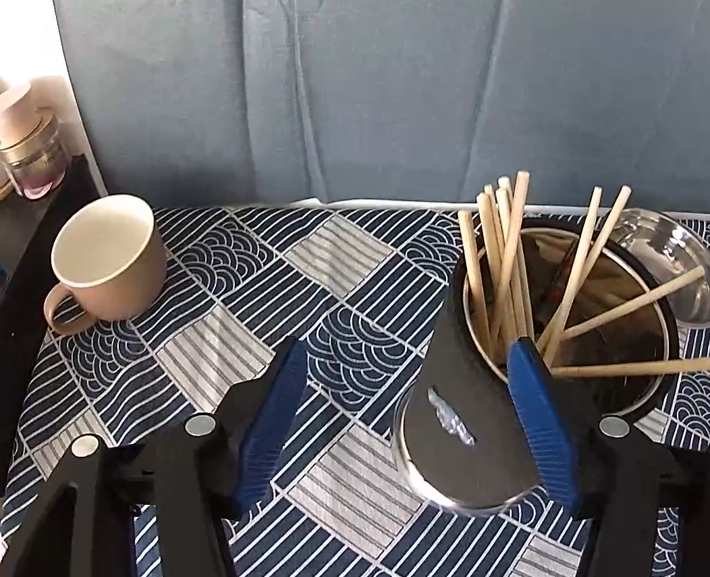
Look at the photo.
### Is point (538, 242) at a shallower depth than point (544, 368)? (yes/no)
no

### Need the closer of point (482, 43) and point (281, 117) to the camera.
point (482, 43)

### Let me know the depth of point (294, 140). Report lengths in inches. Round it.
14 inches

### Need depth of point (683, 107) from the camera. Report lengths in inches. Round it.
12 inches

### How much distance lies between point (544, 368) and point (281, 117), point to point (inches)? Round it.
12 inches

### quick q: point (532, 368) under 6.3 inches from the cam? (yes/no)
yes

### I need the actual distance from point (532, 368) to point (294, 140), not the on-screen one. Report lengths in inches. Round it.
12 inches

